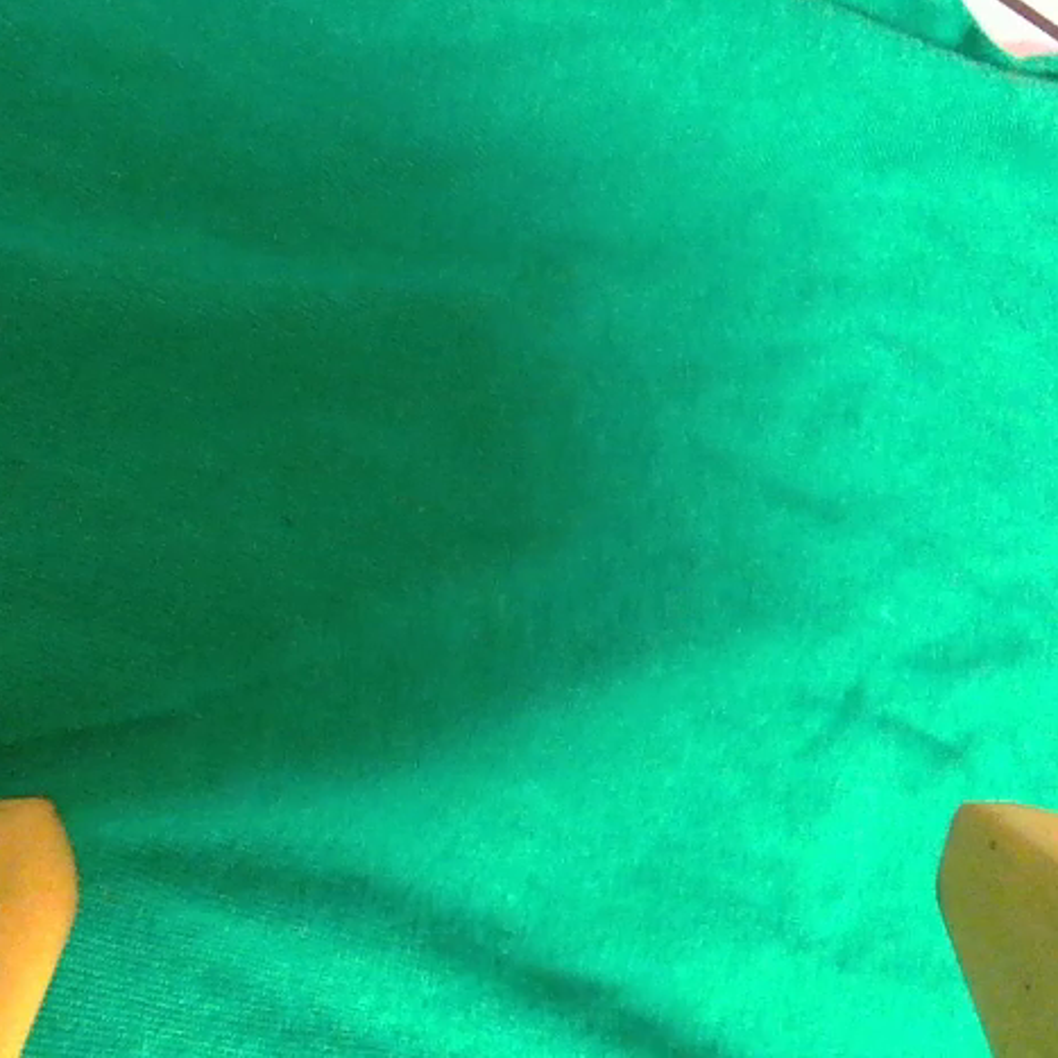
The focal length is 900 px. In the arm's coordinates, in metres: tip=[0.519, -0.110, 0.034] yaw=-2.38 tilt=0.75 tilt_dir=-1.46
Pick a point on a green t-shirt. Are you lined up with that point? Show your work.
Green t-shirt: pixel (508, 458)
Where the gripper would land, going straight down: (418, 811)
Gap right in the image ≈ 0.012 m
Gap up in the image ≈ 0.046 m
Image right, in the arm's axes = (cos(yaw), sin(yaw)) = (cos(-2.38), sin(-2.38)) = (-0.724, -0.690)
Image up, in the arm's axes = (-sin(yaw), cos(yaw)) = (0.690, -0.724)
Move = gap right × image right + gap up × image up = 0.012 × (-0.724, -0.690) + 0.046 × (0.690, -0.724) = (0.023, -0.042) m
New position = tip + move = (0.519, -0.110) + (0.023, -0.042) = (0.542, -0.152) m
Length of the move = √(0.023² + (-0.042)²) = 0.048 m
Lined up (within 0.02 m)? 0.048 ≥ 0.02, so no
